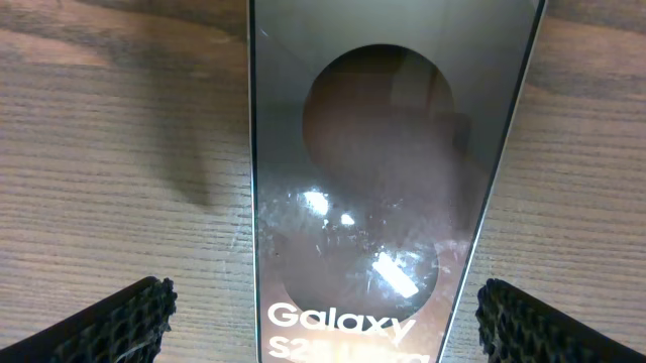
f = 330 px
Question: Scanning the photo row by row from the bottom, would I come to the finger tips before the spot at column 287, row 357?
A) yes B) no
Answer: B

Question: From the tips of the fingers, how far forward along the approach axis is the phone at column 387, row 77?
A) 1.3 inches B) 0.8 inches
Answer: A

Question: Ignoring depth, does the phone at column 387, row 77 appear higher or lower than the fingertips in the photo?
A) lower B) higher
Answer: B

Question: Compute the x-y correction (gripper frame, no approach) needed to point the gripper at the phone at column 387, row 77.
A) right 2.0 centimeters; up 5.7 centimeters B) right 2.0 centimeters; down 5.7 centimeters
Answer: A

